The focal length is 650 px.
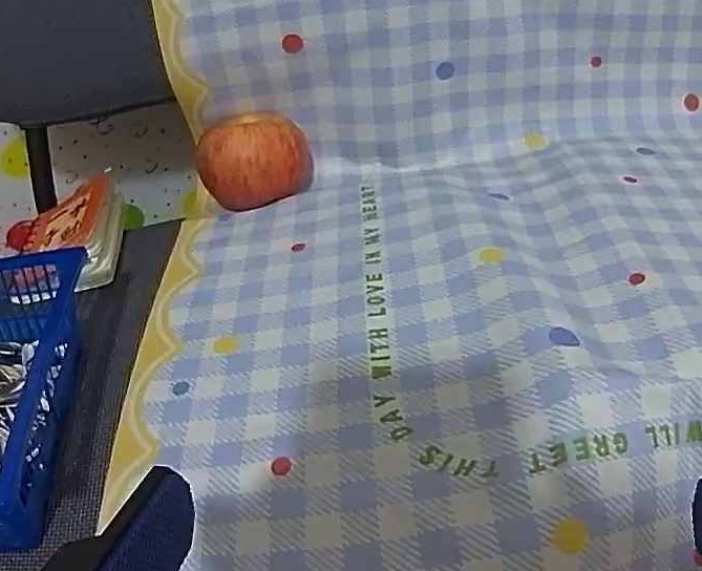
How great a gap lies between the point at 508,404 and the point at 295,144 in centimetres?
27.2

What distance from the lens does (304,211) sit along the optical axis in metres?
0.450

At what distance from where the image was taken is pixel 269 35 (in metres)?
0.437

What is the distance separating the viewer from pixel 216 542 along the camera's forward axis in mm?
253

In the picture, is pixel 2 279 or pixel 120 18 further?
pixel 120 18

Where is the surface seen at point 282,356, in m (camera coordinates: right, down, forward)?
(-0.036, 0.037, 0.335)

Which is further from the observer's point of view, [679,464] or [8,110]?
[8,110]

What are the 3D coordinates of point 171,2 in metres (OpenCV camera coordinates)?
(-0.132, -0.198, 0.416)

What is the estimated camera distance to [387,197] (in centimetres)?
43.9

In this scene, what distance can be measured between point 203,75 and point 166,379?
235 mm

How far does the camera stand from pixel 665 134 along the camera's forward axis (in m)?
0.483

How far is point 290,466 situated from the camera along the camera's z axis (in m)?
0.278

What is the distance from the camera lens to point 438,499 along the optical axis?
25.0cm

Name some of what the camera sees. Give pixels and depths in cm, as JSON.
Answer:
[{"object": "red apple", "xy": [253, 161], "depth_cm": 44.3}, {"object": "blue checked cloth", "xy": [539, 213], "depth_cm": 40.7}]

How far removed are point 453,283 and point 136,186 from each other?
0.411m

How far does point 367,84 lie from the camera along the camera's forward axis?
0.465 meters

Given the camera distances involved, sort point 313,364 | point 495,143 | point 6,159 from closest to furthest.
point 313,364
point 495,143
point 6,159

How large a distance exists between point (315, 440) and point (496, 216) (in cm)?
19.4
